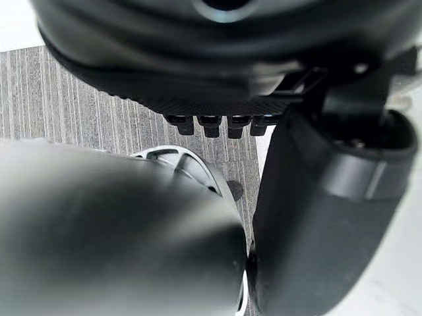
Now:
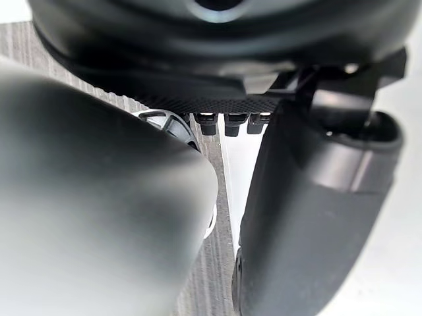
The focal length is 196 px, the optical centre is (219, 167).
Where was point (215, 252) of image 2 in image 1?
hidden
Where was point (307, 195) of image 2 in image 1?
moved
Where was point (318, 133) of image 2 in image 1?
on the gripper
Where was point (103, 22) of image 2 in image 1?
on the gripper
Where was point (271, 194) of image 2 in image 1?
on the gripper
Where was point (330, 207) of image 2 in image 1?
moved
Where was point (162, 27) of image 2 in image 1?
on the gripper
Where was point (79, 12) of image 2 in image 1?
on the gripper
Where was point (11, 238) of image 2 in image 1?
out of view
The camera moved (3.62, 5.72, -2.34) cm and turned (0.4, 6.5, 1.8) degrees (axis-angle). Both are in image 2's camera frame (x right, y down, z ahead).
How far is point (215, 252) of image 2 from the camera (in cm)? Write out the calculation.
Same point in image 1: hidden, so can't triangulate
Estimated depth ≈ 61.0 cm
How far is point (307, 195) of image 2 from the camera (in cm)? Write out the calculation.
Same point in image 1: it moved, so can't triangulate
Estimated depth ≈ 4.9 cm
